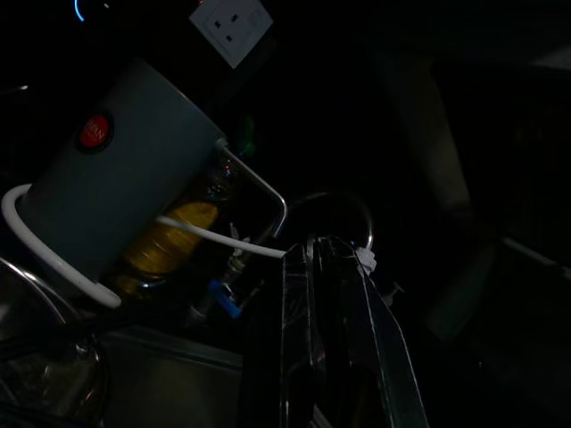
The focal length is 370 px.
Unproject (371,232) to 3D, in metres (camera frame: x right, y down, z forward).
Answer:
(0.118, 0.033, 0.514)

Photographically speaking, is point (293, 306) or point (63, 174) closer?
point (293, 306)

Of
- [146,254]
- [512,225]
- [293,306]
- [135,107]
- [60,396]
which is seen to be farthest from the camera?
[512,225]

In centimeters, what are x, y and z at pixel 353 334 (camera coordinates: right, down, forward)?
(1.3, 2.4, 6.9)

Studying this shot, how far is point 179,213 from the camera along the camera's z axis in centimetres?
51.3

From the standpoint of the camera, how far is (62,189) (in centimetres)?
38.2

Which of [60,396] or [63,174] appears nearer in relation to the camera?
[60,396]

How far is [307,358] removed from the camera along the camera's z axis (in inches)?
2.52

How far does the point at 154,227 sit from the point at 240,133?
0.578 ft

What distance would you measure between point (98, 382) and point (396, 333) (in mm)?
226

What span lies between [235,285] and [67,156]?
1.028 ft

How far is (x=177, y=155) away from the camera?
40.0cm

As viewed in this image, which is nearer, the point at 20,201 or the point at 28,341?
the point at 28,341

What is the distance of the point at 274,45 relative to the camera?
0.542m

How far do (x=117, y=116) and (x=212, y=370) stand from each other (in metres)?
0.393

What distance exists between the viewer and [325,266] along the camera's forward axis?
0.274ft

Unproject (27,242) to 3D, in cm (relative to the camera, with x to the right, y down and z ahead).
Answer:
(-26.7, 3.6, 37.1)

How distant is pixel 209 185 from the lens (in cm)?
51.9

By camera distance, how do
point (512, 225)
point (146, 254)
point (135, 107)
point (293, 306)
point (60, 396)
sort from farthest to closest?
point (512, 225) → point (146, 254) → point (135, 107) → point (60, 396) → point (293, 306)

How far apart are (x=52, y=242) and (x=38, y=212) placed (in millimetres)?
35

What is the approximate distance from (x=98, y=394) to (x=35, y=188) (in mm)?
266

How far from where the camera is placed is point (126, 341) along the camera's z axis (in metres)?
0.455

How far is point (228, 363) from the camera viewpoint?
0.573m
